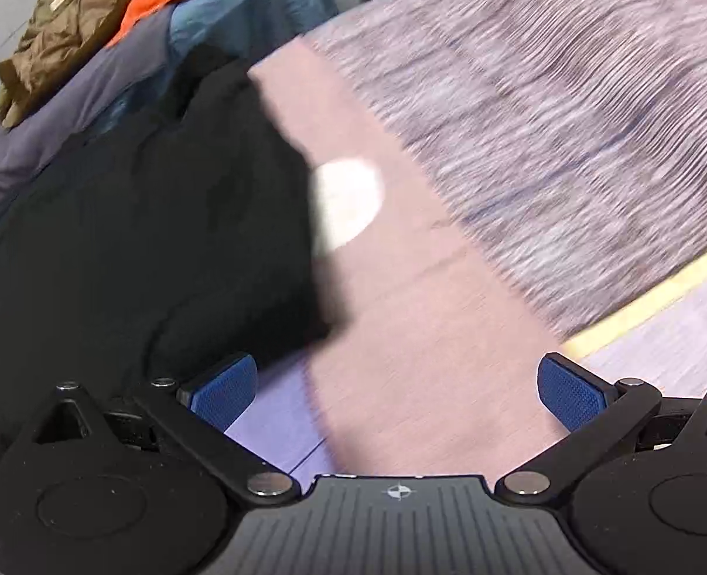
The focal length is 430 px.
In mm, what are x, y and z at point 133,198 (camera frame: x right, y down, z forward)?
(-169, -63, 300)

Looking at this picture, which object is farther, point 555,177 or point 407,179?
point 407,179

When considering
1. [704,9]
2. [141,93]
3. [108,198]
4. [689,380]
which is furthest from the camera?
[141,93]

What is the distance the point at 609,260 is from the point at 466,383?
0.286ft

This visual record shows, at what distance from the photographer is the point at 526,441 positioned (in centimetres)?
15.6

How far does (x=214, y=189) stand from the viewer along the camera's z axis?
26.2 cm

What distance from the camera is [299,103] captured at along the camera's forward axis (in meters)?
0.330

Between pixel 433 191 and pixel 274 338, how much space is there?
0.117m

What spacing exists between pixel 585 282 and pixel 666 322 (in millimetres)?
43

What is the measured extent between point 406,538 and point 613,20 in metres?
0.302

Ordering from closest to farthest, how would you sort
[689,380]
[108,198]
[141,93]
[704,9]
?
[689,380] < [704,9] < [108,198] < [141,93]

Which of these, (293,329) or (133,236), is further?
(133,236)

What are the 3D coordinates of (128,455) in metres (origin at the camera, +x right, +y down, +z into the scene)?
(-0.038, 0.029, 0.063)

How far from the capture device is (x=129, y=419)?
0.259 ft

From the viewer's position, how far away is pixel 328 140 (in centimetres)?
29.1

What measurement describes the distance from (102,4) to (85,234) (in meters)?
0.815

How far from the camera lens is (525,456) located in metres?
0.153

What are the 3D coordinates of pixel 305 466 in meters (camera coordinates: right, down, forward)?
(-0.023, 0.081, 0.187)

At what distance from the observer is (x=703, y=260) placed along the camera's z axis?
0.153 meters

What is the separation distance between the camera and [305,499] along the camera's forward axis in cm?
5.8

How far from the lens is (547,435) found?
0.503 feet

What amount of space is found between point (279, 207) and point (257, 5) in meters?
0.594

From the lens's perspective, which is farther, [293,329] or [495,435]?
[293,329]
